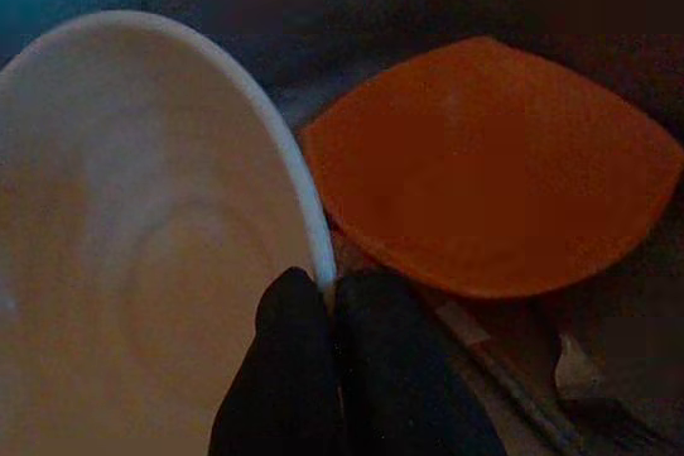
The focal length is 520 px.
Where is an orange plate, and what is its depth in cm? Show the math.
Position in the image: (486, 171)
Opposite edges: (341, 99), (635, 246)
Span in the image = sqrt((635 - 341)^2 + (246 - 99)^2) = 329 px
Actual span: about 18.3 cm
Distance from the camera = focal length * actual span / span in the image = 520 * 18.3 / 329 = 28.9 cm
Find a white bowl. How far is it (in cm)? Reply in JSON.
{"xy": [129, 193], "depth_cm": 16.9}
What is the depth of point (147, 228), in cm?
17.0
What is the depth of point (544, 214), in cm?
29.2
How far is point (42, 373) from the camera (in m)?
0.179
